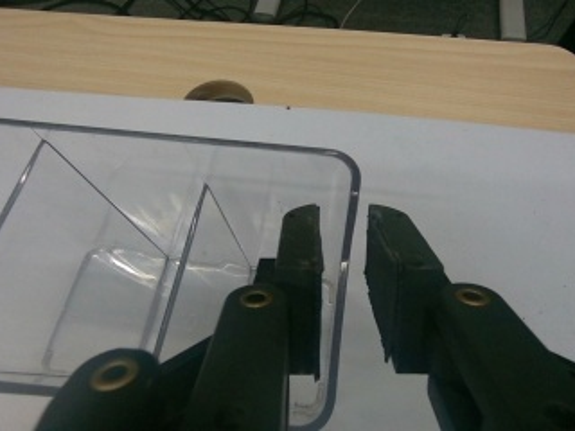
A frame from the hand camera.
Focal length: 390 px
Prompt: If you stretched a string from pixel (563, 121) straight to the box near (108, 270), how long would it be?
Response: 11.2 inches.

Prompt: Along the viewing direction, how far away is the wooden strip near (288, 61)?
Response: 11.1 inches.

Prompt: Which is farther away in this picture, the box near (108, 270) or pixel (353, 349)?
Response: The box near (108, 270).

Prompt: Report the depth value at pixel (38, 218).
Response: 8.4 inches.

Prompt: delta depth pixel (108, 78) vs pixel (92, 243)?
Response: 3.3 inches.

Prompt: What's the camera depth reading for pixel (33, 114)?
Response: 9.7 inches.

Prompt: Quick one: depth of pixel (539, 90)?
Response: 10.0 inches.

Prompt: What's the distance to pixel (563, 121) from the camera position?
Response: 9.5 inches.

